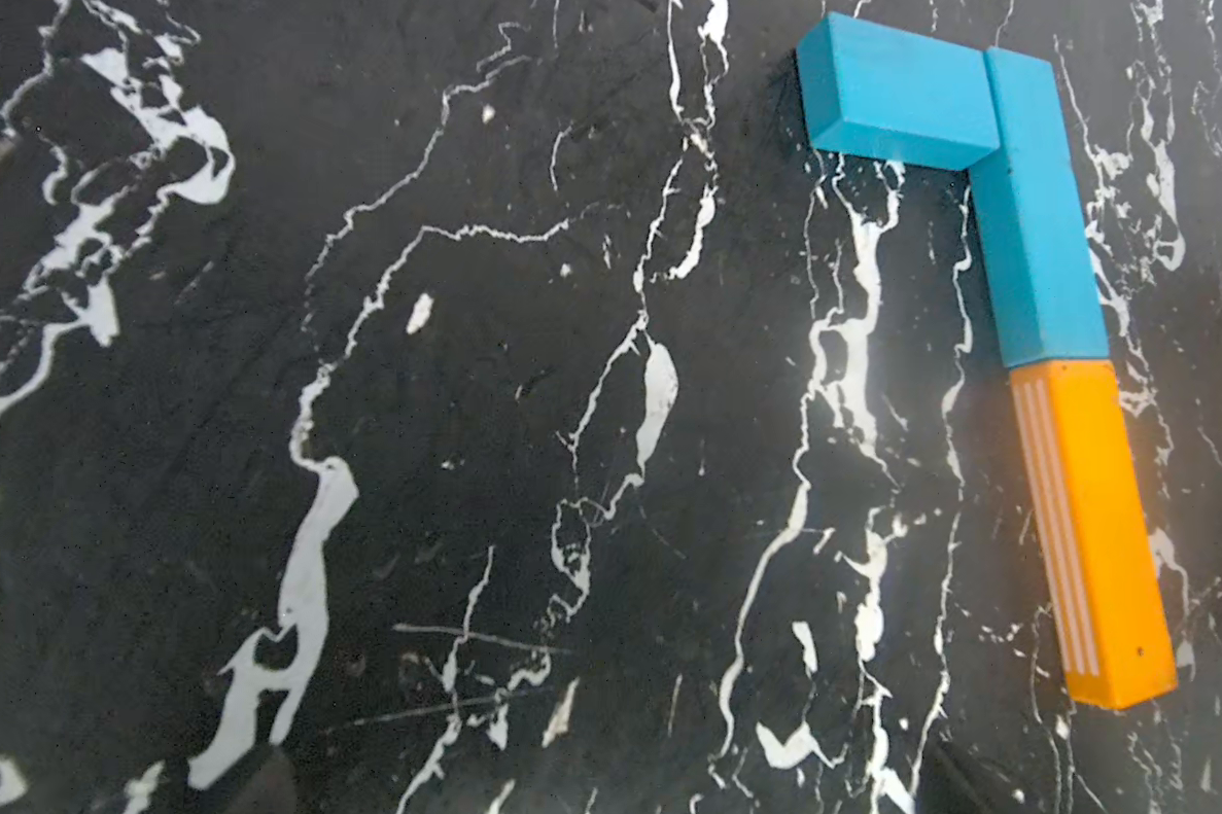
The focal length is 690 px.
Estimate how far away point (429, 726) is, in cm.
12.6
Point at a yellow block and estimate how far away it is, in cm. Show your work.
Pixel: (1119, 664)
Edges: (1042, 542), (1144, 523)
Size in the image = sqrt((1144 - 1042)^2 + (542 - 523)^2) = 104 px
Physical size: about 3.0 cm
Distance from the camera = focal length * physical size / size in the image = 690 * 3.0 / 104 = 19.9 cm
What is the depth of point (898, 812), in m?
0.162
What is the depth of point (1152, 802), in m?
0.196
